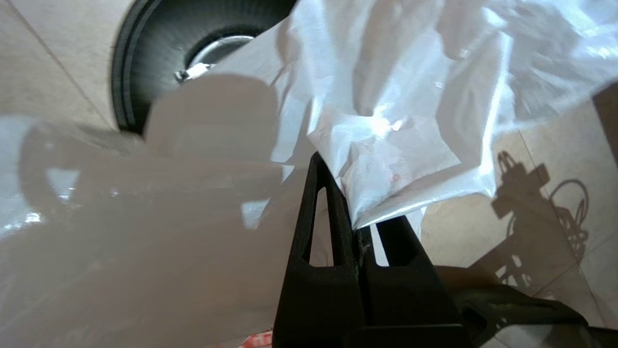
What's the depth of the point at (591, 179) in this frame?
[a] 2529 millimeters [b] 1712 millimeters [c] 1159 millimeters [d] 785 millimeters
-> d
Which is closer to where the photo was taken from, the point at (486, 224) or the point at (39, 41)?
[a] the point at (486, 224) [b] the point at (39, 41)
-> b
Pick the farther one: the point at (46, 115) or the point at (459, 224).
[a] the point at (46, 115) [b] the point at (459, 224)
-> b
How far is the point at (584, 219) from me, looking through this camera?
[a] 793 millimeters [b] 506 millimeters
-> a
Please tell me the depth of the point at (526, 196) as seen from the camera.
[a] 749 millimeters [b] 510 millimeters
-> a
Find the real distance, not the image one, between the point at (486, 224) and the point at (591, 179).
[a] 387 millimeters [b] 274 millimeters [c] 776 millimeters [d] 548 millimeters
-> b
